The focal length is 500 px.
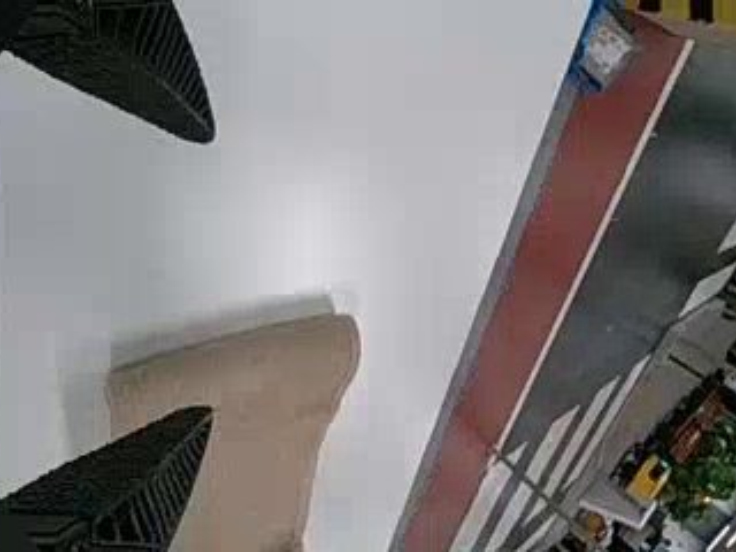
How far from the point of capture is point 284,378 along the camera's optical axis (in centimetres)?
36.7

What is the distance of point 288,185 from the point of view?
12.30 inches

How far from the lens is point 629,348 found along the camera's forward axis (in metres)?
4.714

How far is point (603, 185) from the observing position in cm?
251.5

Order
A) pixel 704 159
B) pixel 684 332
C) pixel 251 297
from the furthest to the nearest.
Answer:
pixel 684 332
pixel 704 159
pixel 251 297

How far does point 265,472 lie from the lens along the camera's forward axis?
1.436ft

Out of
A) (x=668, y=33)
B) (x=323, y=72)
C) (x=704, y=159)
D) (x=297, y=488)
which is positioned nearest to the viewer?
(x=323, y=72)

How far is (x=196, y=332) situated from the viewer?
0.327 metres

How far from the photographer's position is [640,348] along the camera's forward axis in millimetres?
5084

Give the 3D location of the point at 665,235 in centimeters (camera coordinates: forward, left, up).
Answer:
(372.7, -235.9, 32.0)

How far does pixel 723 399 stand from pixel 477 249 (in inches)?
479.81

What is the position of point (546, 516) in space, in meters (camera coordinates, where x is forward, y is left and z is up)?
(6.293, -2.329, -3.143)

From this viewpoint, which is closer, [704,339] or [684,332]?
[684,332]

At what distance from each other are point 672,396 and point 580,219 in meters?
7.528

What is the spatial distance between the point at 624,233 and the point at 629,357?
2364 mm

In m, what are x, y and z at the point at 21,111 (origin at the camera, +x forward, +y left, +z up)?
(0.214, 0.140, 0.067)

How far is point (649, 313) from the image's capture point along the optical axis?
4.587 meters

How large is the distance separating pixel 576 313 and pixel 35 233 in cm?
338.6

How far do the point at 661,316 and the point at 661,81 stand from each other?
11.339ft

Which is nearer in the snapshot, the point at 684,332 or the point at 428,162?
the point at 428,162

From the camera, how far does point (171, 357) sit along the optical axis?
0.315 m

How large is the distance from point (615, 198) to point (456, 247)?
2612 mm

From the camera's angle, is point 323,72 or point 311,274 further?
point 311,274
